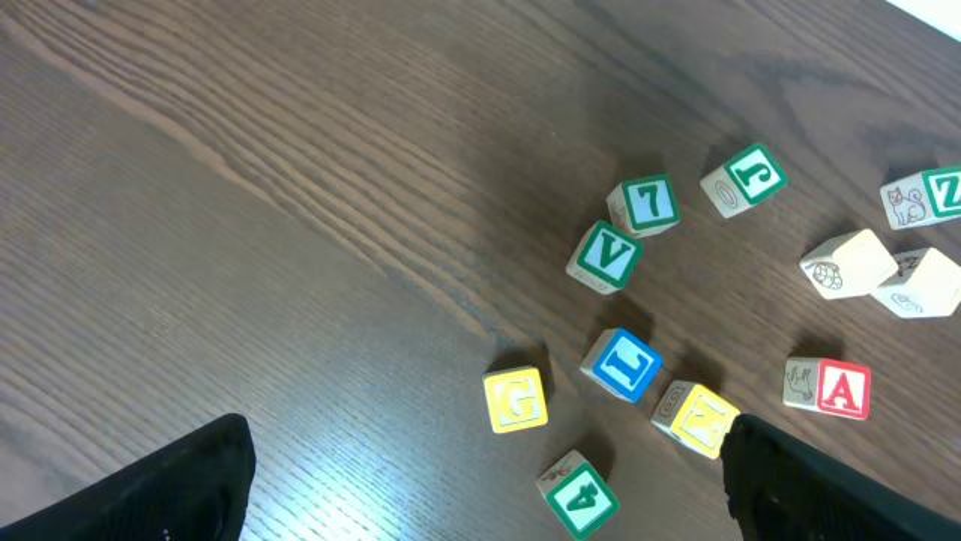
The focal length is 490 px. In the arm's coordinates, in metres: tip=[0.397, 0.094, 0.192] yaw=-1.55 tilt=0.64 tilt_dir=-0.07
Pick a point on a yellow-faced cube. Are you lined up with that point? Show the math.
Yellow-faced cube: pixel (512, 385)
Going straight down, the gripper lands at: (461, 386)
Gap right in the image ≈ 0.027 m
Gap up in the image ≈ 0.002 m
Image right, in the arm's axes = (cos(yaw), sin(yaw)) = (cos(-1.55), sin(-1.55)) = (0.021, -1.000)
Image up, in the arm's axes = (-sin(yaw), cos(yaw)) = (1.000, 0.021)
Move = gap right * image right + gap up * image up = 0.027 * (0.021, -1.000) + 0.002 * (1.000, 0.021) = (0.003, -0.027) m
New position = tip + move = (0.397, 0.094) + (0.003, -0.027) = (0.400, 0.067) m
Length of the move = sqrt(0.003^2 + (-0.027)^2) = 0.027 m
Lined up (within 0.02 m)? 0.027 >= 0.02, so no
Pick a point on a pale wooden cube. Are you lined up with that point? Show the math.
Pale wooden cube: pixel (849, 265)
Going straight down, the gripper lands at: (461, 386)
Gap right in the image ≈ 0.224 m
Gap up in the image ≈ 0.070 m
Image right, in the arm's axes = (cos(yaw), sin(yaw)) = (cos(-1.55), sin(-1.55)) = (0.021, -1.000)
Image up, in the arm's axes = (-sin(yaw), cos(yaw)) = (1.000, 0.021)
Move = gap right * image right + gap up * image up = 0.224 * (0.021, -1.000) + 0.070 * (1.000, 0.021) = (0.075, -0.223) m
New position = tip + move = (0.397, 0.094) + (0.075, -0.223) = (0.472, -0.129) m
Length of the move = sqrt(0.075^2 + (-0.223)^2) = 0.235 m
Lined up (within 0.02 m)? 0.235 >= 0.02, so no
